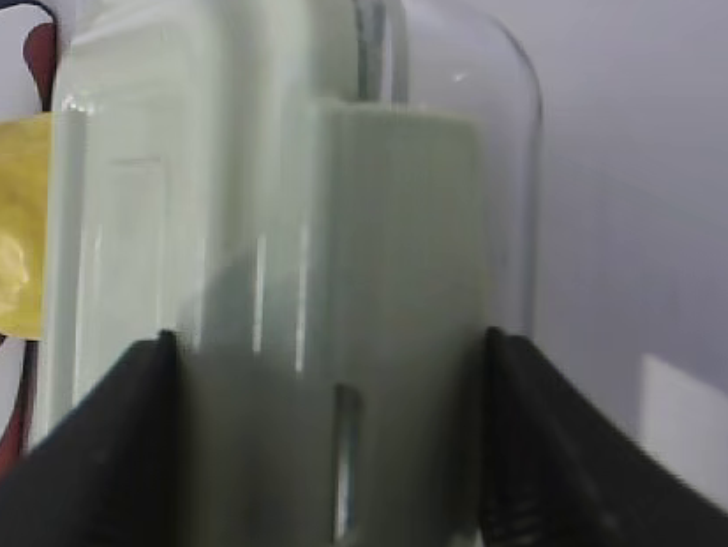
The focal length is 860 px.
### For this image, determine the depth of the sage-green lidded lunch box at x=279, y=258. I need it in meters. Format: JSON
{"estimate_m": 0.106}

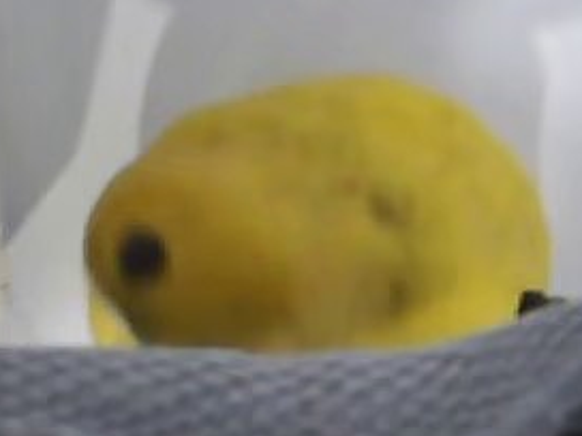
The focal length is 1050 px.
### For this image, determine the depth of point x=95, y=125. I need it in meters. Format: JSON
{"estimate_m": 0.207}

